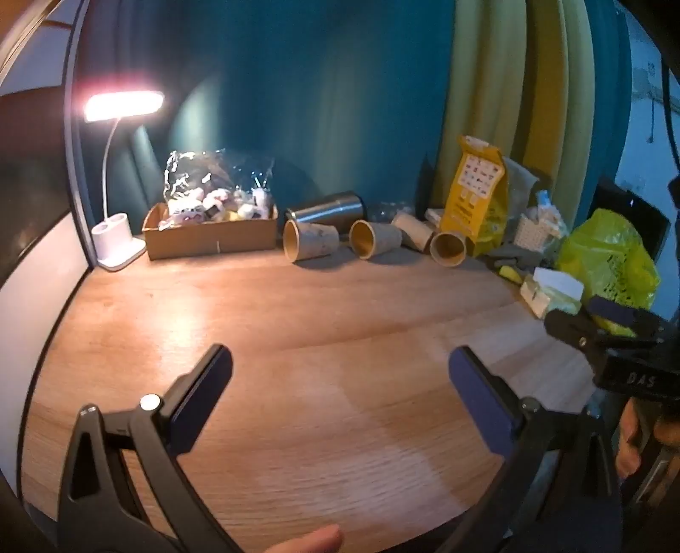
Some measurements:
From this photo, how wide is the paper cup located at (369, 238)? Around 62 mm across.
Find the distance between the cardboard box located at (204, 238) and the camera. The cardboard box located at (204, 238) sits about 413 mm away.
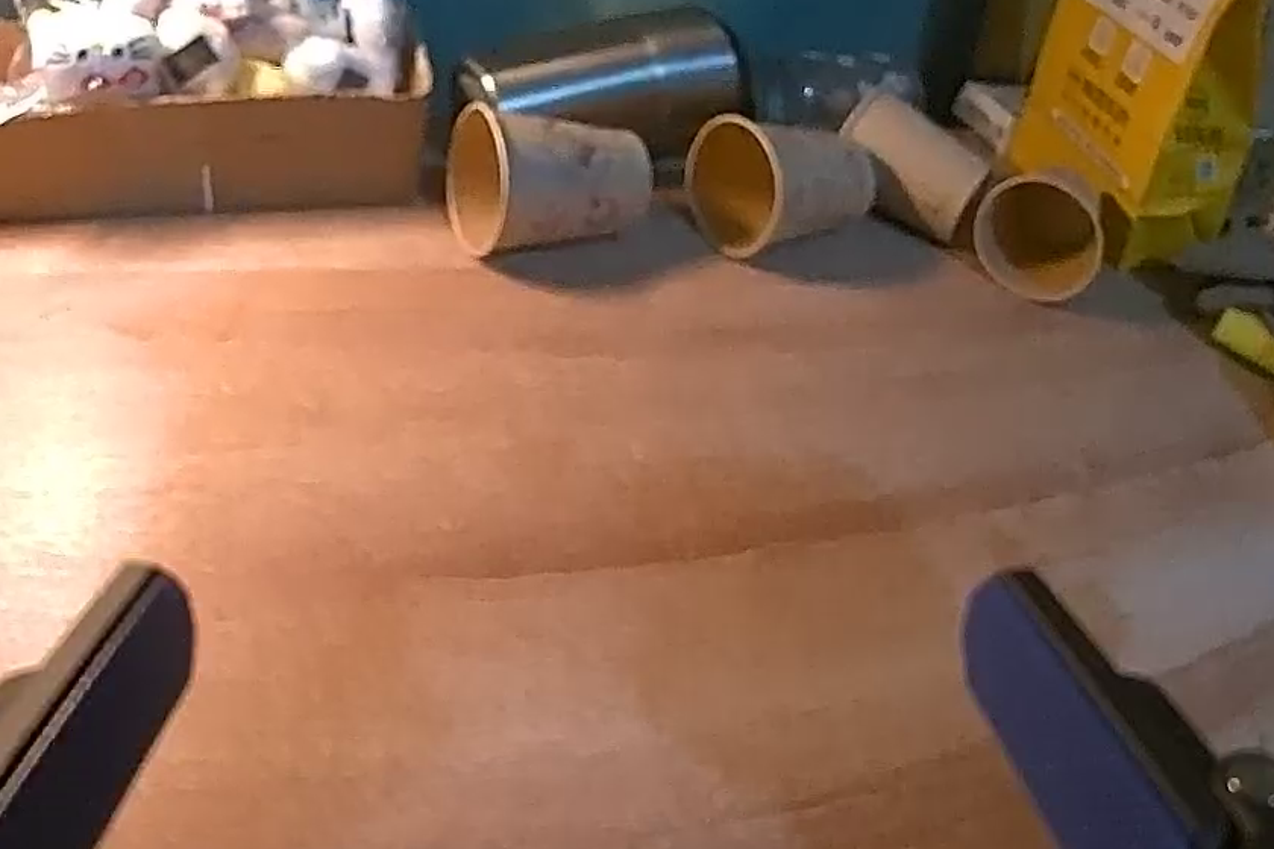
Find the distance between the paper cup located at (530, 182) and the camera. The paper cup located at (530, 182) sits about 417 mm away.
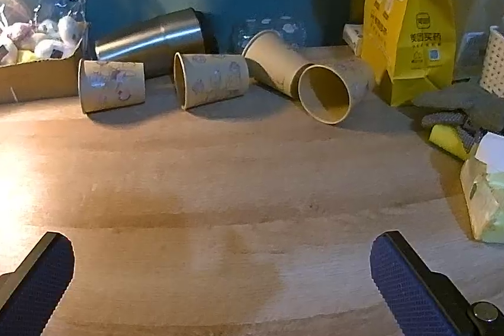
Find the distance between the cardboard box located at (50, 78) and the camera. The cardboard box located at (50, 78) sits about 478 mm away.
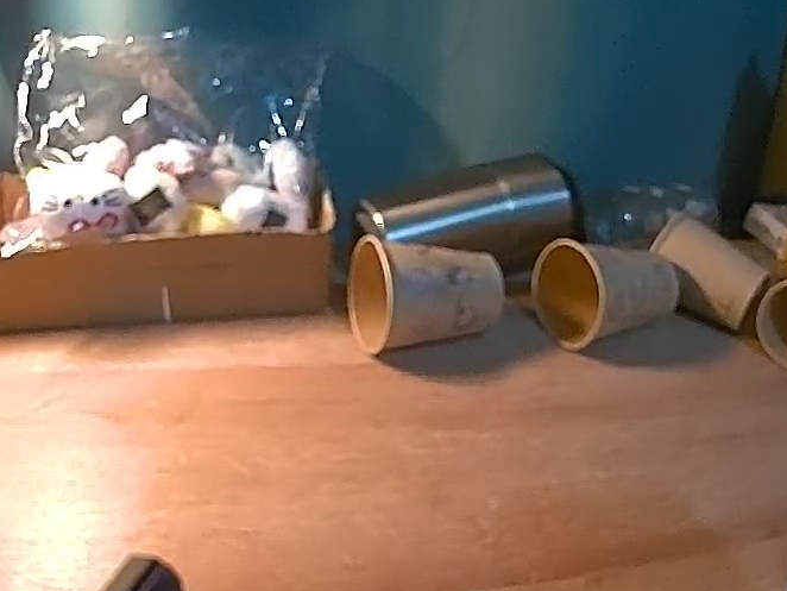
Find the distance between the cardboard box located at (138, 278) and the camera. The cardboard box located at (138, 278) sits about 423 mm away.
